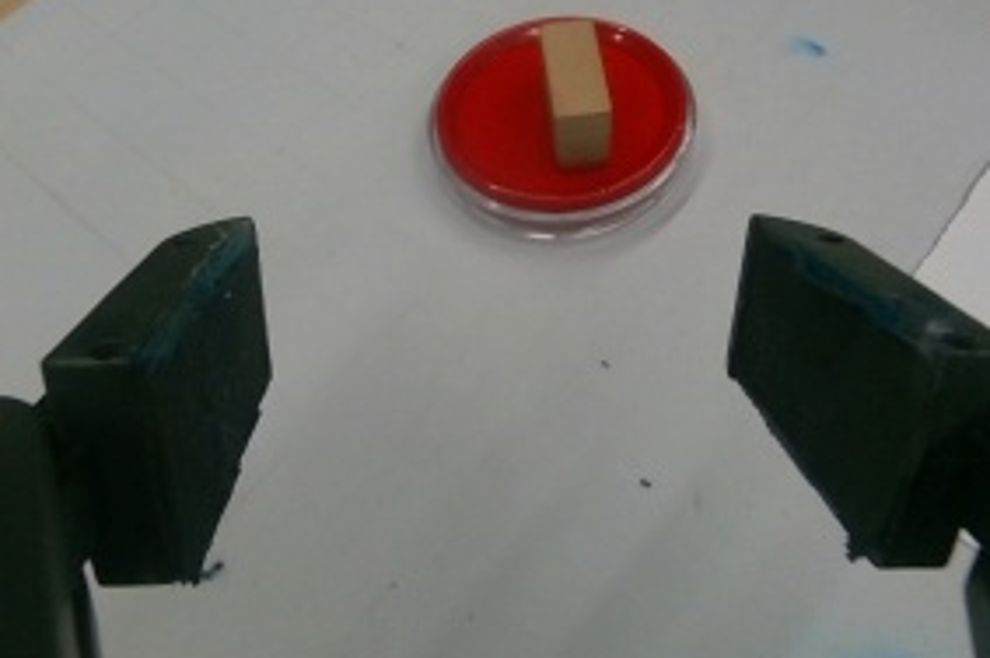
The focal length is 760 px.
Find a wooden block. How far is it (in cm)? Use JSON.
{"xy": [568, 36], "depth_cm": 21.0}
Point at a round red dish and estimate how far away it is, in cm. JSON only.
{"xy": [491, 120], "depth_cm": 23.2}
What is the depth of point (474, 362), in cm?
20.9
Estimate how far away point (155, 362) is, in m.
0.075
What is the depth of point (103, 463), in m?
0.076
